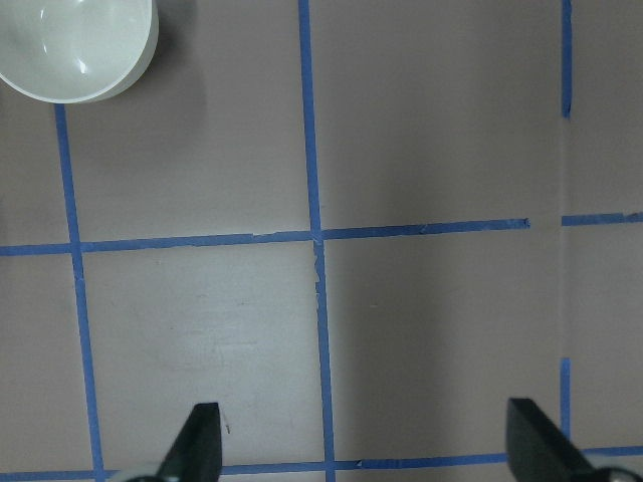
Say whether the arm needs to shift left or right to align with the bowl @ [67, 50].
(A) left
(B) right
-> A
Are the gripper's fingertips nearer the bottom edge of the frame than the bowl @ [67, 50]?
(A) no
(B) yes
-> B
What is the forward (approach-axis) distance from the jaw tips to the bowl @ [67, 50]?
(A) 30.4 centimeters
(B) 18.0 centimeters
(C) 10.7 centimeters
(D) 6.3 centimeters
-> A
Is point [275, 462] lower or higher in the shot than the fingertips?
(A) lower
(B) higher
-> A
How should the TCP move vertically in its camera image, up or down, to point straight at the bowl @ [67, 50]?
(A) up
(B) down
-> A
